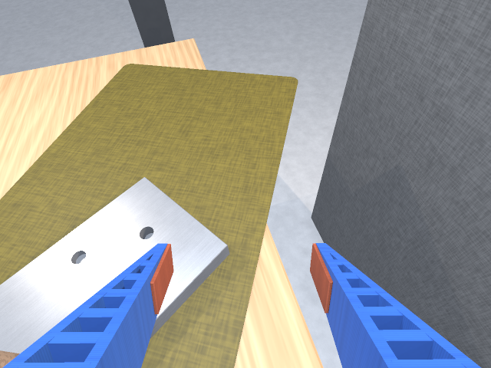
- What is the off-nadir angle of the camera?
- 37°.
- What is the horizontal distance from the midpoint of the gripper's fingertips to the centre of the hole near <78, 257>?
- 15.3 cm.
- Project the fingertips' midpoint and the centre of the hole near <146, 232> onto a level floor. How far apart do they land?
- 11.6 cm.
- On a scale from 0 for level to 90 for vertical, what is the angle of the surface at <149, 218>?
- 0°.
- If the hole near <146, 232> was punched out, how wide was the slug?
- 1.2 cm.
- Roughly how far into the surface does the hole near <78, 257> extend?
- 0.7 cm.
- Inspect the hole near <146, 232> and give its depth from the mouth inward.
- 1.2 cm.
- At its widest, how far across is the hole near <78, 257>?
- 1.2 cm.
